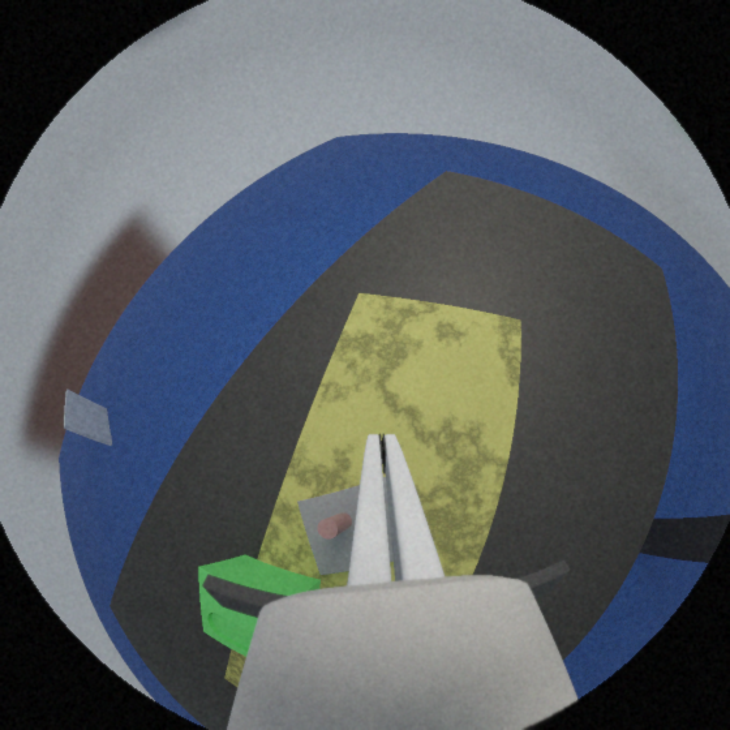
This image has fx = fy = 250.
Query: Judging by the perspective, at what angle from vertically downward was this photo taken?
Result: about 29°
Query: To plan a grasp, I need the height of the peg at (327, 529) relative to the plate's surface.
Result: about 3.9 cm
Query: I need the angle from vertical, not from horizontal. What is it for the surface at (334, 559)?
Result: about 90°
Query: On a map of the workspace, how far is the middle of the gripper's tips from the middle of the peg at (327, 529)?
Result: about 7.6 cm
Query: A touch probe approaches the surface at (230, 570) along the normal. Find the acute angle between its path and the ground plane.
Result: about 0°
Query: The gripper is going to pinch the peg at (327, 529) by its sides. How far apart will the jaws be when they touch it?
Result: about 1.6 cm
